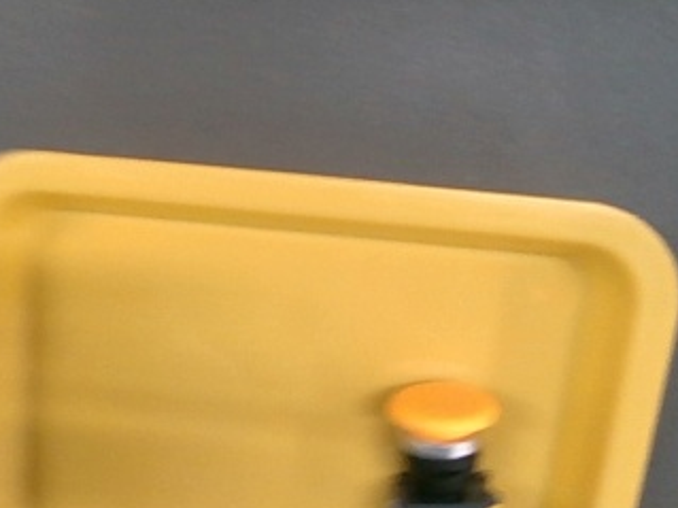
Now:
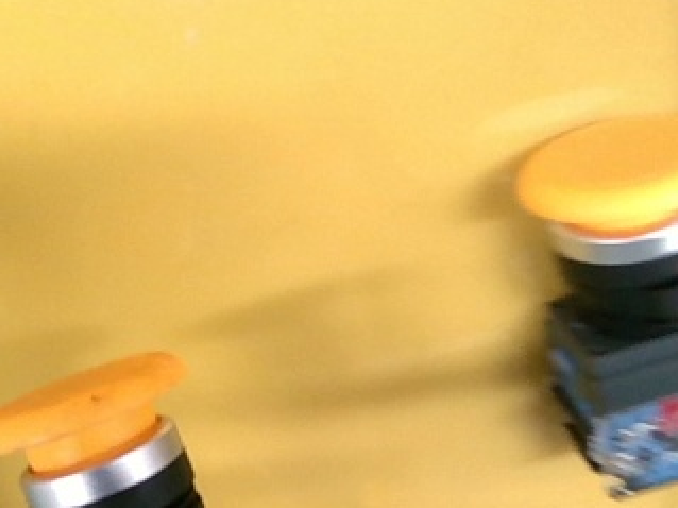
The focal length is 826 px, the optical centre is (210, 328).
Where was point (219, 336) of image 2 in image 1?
[207, 435]
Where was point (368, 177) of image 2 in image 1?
[314, 372]
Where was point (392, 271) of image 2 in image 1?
[314, 428]
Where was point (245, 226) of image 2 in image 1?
[241, 377]
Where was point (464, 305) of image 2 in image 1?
[350, 460]
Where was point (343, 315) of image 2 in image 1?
[280, 445]
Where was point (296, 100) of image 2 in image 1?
[287, 321]
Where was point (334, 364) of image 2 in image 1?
[268, 472]
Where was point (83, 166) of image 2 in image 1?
[165, 319]
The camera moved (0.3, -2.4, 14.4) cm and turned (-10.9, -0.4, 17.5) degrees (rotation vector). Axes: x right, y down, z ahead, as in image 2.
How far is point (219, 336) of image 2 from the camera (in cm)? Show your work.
Match in image 1: (207, 435)
Lens distortion: small
Without the rotation = (207, 435) rotated by (10.9, 0.4, -17.5) degrees = (221, 275)
Parallax in y = 275 - 336 = -61 px
Pixels from centre = 275 - 328 = -53 px
Depth = (focal length * move down - pixels from centre * move ahead) / parallax = (826 * (-2.4) - (-53) * 14.4) / (-61) = (-1982.4 - (-763.2)) / (-61) = -1219.2 / (-61) = 20.0 cm
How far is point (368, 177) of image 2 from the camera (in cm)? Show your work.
Match in image 1: (314, 372)
Lens distortion: small
Without the rotation = (314, 372) rotated by (10.9, 0.4, -17.5) degrees = (305, 182)
Parallax in x = 305 - 368 = -63 px
Pixels from centre = 305 - 210 = 95 px
Depth = (focal length * move right - pixels from centre * move ahead) / parallax = (826 * 0.3 - 95 * 14.4) / (-63) = (247.8 - 1368) / (-63) = -1120.2 / (-63) = 17.8 cm
